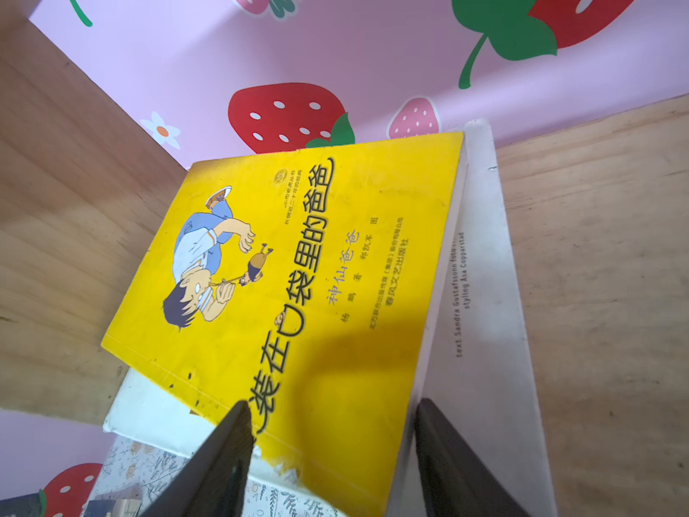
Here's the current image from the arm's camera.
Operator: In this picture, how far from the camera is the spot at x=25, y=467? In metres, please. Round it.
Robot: Depth: 0.48 metres.
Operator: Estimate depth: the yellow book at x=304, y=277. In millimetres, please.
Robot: Its depth is about 131 millimetres.
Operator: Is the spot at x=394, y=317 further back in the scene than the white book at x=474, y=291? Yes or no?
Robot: No.
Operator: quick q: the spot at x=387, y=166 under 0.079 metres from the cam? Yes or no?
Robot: No.
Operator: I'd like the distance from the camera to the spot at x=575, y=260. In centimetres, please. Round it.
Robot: I'd say 15 centimetres.
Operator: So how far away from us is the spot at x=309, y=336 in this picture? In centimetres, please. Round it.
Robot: About 12 centimetres from the camera.
